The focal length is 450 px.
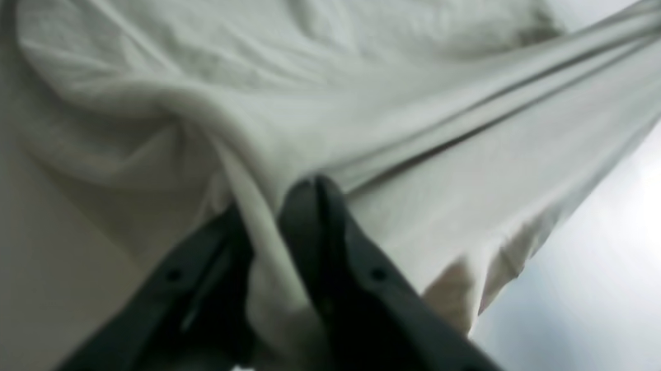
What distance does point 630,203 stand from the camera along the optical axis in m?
0.470

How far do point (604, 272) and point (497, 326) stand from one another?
144 millimetres

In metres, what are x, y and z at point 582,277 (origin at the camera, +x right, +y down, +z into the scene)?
(0.214, 0.080, 0.401)

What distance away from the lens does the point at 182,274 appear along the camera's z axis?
82 mm

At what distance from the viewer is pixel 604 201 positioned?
45.0cm

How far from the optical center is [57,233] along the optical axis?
0.669 ft

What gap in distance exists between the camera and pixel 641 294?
43.2 cm

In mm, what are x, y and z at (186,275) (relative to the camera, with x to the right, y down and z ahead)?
(-28, 17, 82)

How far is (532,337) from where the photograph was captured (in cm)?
35.1

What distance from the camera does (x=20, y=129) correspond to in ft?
0.676

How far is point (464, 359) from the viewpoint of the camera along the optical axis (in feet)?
0.217

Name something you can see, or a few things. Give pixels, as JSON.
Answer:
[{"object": "T-shirt", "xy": [259, 78]}]

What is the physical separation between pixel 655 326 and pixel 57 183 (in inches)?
19.62
